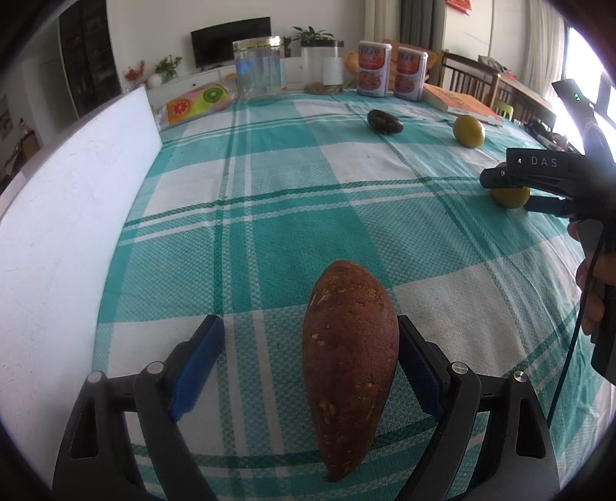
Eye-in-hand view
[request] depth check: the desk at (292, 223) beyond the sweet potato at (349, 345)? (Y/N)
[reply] Y.
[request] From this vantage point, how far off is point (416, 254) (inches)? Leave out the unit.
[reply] 5.6
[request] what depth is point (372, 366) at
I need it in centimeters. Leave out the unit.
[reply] 7.3
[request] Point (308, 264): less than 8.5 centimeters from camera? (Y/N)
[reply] N.
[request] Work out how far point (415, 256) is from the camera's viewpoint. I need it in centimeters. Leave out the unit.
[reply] 14.2
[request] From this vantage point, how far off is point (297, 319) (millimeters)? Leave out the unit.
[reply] 119
